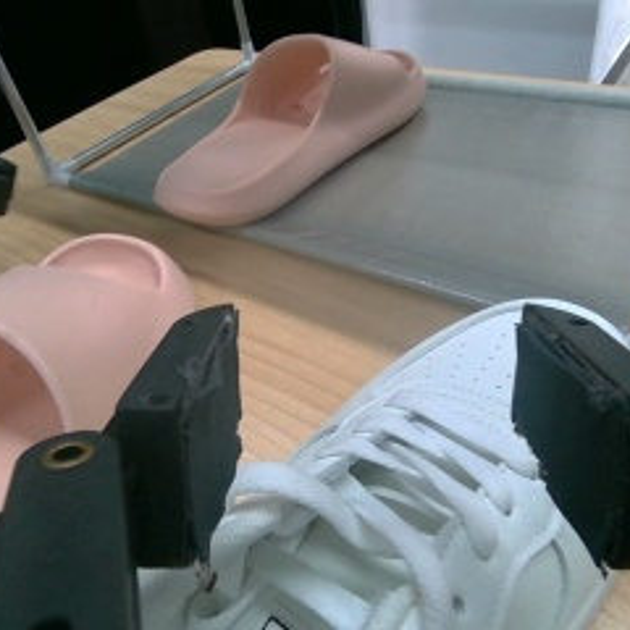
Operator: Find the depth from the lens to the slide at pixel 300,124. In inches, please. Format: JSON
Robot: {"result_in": 16.6}
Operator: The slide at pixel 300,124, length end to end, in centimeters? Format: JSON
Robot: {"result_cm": 20.4}
